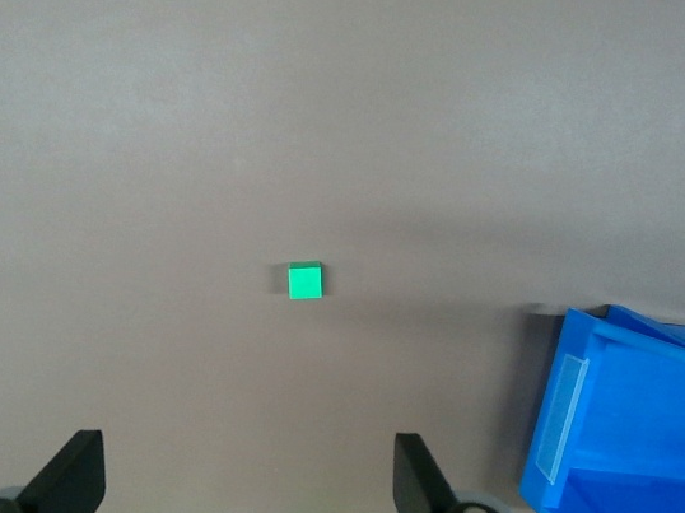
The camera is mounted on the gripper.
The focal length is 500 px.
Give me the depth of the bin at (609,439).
22.4 inches
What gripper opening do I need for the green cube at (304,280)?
1.4 inches
